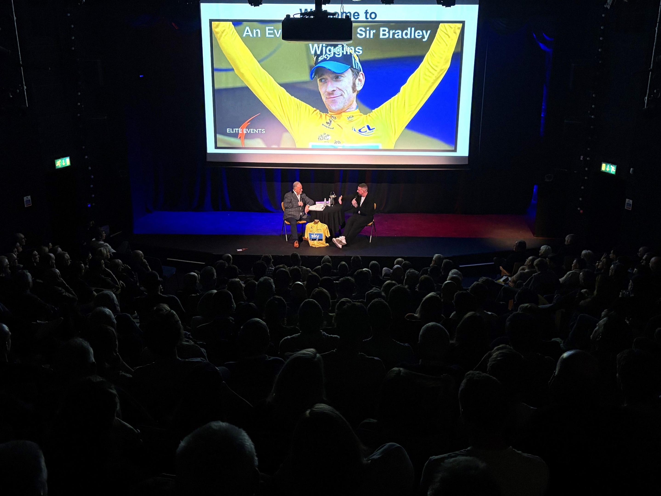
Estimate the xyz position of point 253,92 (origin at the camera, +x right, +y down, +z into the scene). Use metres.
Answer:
(-1.34, -2.68, 10.11)

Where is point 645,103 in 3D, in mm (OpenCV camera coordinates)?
(4196, -1929, 7785)

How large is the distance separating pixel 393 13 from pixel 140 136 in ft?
17.0

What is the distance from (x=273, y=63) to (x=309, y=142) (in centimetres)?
145

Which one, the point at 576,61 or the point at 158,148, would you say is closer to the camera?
the point at 576,61

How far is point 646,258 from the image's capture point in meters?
5.98

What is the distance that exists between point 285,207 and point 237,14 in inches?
130

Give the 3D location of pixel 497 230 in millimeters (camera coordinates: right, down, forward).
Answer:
(3003, -313, 10504)

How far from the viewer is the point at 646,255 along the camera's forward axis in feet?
19.7

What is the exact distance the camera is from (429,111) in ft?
33.3

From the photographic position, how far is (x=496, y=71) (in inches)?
418

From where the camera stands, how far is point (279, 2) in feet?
31.3

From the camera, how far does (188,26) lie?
1020 centimetres

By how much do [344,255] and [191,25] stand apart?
4895mm

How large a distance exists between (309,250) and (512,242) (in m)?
3.40

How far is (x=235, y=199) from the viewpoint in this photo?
12.0 meters

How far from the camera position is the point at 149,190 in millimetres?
11766

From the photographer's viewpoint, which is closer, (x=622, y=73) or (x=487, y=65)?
(x=622, y=73)

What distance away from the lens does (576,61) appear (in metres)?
9.33

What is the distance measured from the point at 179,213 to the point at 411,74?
17.4 ft
